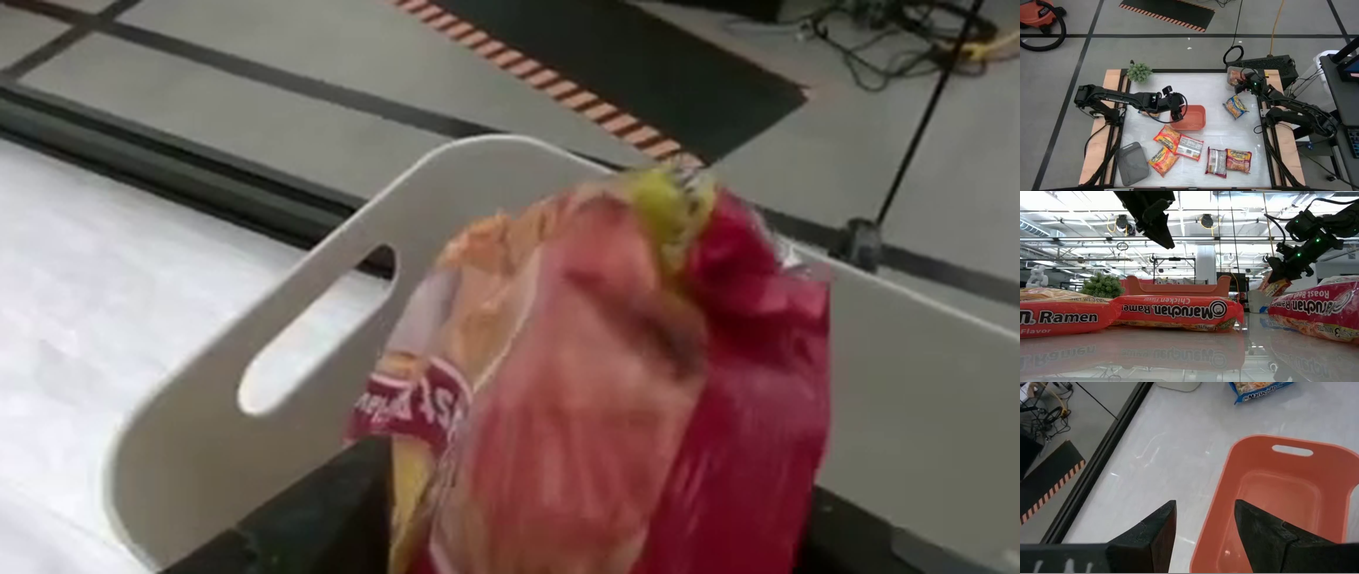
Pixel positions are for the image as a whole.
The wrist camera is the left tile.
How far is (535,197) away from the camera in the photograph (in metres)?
0.20

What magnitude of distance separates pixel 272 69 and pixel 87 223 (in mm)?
1707

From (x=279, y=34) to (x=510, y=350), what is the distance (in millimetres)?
2088

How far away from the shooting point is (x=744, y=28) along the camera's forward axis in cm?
203.2

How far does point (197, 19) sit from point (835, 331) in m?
2.18

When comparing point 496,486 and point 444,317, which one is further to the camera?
point 444,317

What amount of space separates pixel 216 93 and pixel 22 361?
1.71 metres

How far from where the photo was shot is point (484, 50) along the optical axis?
6.361 feet

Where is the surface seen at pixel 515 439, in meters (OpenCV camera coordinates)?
(0.000, 0.016, 0.077)

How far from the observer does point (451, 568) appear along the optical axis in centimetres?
7.8

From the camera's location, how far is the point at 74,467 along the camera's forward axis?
21.3cm

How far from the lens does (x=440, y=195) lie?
0.19 metres

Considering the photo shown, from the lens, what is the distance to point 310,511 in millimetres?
76

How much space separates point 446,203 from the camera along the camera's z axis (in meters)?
0.19

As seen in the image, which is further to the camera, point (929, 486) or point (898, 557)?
point (929, 486)

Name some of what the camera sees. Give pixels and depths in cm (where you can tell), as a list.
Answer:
- red-pink noodle packet (585, 447): 7.4 cm
- clear tray (291, 307)

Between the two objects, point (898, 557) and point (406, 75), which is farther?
point (406, 75)

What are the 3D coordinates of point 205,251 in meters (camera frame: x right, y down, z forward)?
(-0.114, -0.013, 0.277)
